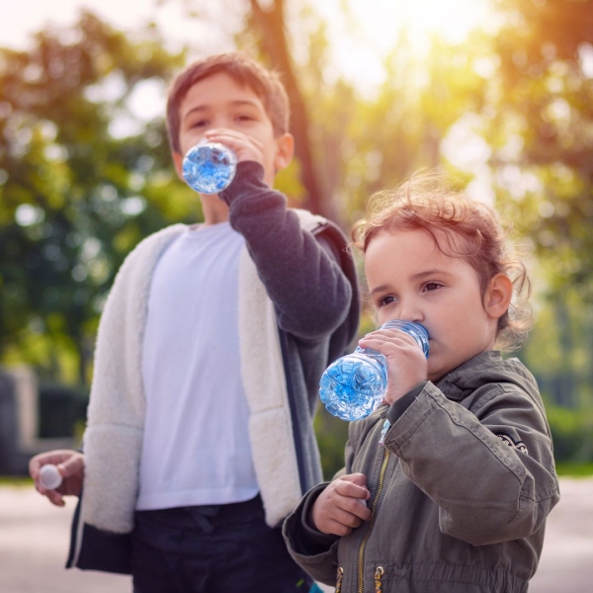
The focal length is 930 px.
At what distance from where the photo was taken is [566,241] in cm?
1605

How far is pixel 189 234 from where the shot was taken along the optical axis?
294cm

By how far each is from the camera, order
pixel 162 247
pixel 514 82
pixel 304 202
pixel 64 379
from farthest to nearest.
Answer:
pixel 64 379 > pixel 514 82 > pixel 304 202 > pixel 162 247

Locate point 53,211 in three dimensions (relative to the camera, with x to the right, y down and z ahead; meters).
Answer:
(-6.72, -2.34, 25.62)

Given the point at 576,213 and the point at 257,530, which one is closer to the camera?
the point at 257,530

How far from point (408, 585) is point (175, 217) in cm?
2237

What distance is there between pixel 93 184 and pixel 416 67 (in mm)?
9549

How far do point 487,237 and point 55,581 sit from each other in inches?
182

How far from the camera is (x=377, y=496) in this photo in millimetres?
1992

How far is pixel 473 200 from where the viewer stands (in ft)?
7.27

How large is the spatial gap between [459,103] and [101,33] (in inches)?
234

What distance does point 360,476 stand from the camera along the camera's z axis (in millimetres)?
2021

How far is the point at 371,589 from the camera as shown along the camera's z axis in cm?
188

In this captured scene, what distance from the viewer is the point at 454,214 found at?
2.06m

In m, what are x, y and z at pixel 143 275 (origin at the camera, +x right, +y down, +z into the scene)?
(-0.47, -0.07, 2.86)

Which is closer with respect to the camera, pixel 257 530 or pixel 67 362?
pixel 257 530

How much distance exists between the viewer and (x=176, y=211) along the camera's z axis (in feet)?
77.7

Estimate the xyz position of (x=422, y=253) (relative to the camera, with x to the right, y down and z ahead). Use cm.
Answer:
(27, -9, 199)

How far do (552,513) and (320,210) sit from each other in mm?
4416

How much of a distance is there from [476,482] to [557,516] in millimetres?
7294

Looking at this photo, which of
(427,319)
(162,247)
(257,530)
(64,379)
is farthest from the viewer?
(64,379)

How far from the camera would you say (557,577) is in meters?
5.55
